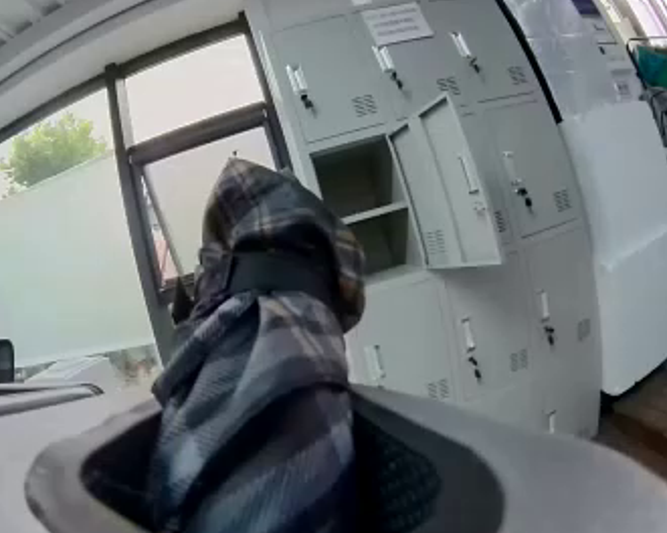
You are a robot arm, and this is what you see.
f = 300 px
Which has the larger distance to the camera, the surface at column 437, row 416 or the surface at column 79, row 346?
The surface at column 79, row 346.
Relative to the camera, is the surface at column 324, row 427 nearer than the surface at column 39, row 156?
Yes.
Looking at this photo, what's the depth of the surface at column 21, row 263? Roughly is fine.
5 feet.
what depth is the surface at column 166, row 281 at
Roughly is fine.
5 feet.
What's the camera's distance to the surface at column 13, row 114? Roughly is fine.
4 feet.
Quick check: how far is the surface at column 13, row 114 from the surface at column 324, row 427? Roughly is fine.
9 feet.
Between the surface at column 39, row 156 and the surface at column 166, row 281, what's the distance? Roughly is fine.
5 feet.
